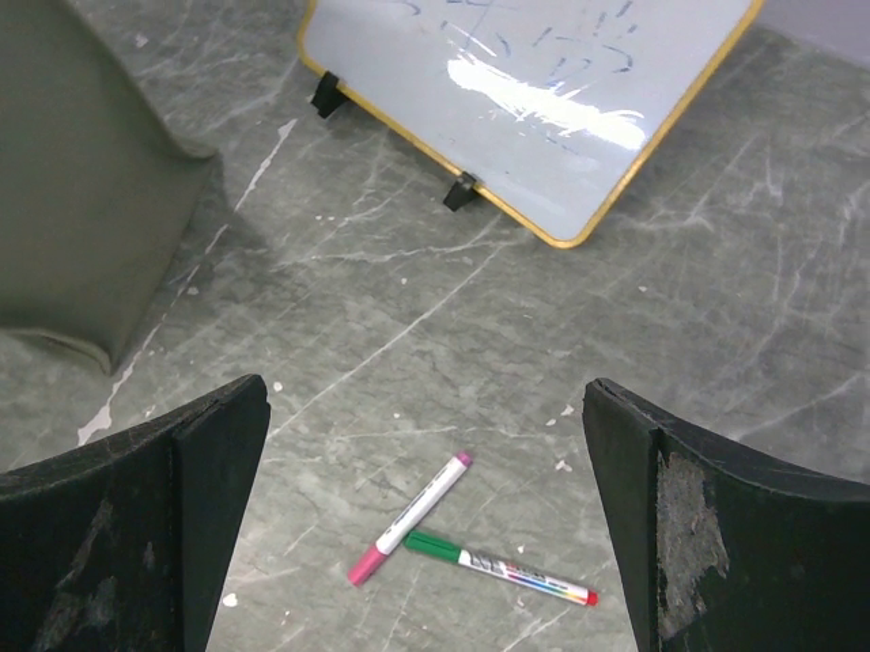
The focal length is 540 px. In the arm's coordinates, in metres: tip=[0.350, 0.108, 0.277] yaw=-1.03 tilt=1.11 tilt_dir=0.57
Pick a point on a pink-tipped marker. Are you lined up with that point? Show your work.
Pink-tipped marker: pixel (427, 499)
Going straight down, the gripper lands at: (463, 424)
Gap right in the image ≈ -0.027 m
Gap up in the image ≈ -0.054 m
Image right, in the arm's axes = (cos(yaw), sin(yaw)) = (cos(-1.03), sin(-1.03)) = (0.515, -0.857)
Image up, in the arm's axes = (-sin(yaw), cos(yaw)) = (0.857, 0.515)
Move = gap right * image right + gap up * image up = -0.027 * (0.515, -0.857) + (-0.054) * (0.857, 0.515) = (-0.060, -0.005) m
Target = tip + move = (0.350, 0.108) + (-0.060, -0.005) = (0.290, 0.103) m
Length of the move = sqrt((-0.060)^2 + (-0.005)^2) = 0.060 m
Lined up (within 0.02 m)? 0.060 >= 0.02, so no
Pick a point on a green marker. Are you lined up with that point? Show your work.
Green marker: pixel (418, 542)
Going straight down, the gripper lands at: (463, 424)
Gap right in the image ≈ -0.033 m
Gap up in the image ≈ -0.084 m
Image right, in the arm's axes = (cos(yaw), sin(yaw)) = (cos(-1.03), sin(-1.03)) = (0.515, -0.857)
Image up, in the arm's axes = (-sin(yaw), cos(yaw)) = (0.857, 0.515)
Move = gap right * image right + gap up * image up = -0.033 * (0.515, -0.857) + (-0.084) * (0.857, 0.515) = (-0.089, -0.015) m
Target = tip + move = (0.350, 0.108) + (-0.089, -0.015) = (0.261, 0.093) m
Length of the move = sqrt((-0.089)^2 + (-0.015)^2) = 0.090 m
Lined up (within 0.02 m)? 0.090 >= 0.02, so no
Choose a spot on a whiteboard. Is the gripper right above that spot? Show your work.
Whiteboard: pixel (545, 98)
Going straight down, the gripper lands at: (463, 424)
Gap right in the image ≈ 0.063 m
Gap up in the image ≈ 0.231 m
Image right, in the arm's axes = (cos(yaw), sin(yaw)) = (cos(-1.03), sin(-1.03)) = (0.515, -0.857)
Image up, in the arm's axes = (-sin(yaw), cos(yaw)) = (0.857, 0.515)
Move = gap right * image right + gap up * image up = 0.063 * (0.515, -0.857) + 0.231 * (0.857, 0.515) = (0.230, 0.065) m
Target = tip + move = (0.350, 0.108) + (0.230, 0.065) = (0.580, 0.173) m
Length of the move = sqrt(0.230^2 + 0.065^2) = 0.239 m
Lined up (within 0.02 m)? 0.239 >= 0.02, so no
